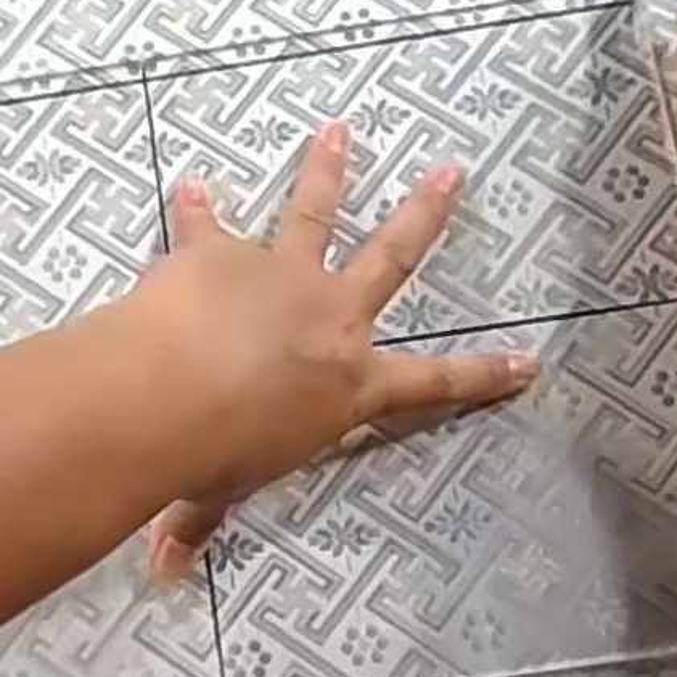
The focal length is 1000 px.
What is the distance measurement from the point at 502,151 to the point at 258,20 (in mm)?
117

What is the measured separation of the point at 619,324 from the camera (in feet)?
1.333

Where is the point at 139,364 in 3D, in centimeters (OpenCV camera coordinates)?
(-5.2, 0.7, 25.6)

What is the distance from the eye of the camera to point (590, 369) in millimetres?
404

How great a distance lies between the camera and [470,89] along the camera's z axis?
1.380ft

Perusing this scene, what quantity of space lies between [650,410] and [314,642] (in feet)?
0.522

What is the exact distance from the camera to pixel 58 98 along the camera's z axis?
418 millimetres

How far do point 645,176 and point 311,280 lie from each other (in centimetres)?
15.2

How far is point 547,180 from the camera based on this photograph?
0.417 meters

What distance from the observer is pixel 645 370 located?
0.405m

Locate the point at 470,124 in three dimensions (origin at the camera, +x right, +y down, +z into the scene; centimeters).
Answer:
(5.3, -8.8, 41.9)

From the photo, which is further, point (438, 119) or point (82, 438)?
point (438, 119)

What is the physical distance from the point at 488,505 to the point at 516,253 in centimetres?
10.2

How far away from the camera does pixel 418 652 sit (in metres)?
0.388

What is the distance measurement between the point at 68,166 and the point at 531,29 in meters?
0.201

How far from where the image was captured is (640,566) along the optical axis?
39.3 centimetres

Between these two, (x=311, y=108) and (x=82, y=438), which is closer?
(x=82, y=438)

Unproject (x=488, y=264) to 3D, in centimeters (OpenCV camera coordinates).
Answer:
(5.9, -3.0, 41.0)

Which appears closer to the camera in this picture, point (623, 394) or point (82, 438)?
point (82, 438)

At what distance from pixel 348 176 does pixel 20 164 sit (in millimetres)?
138

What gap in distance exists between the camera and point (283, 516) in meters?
0.392
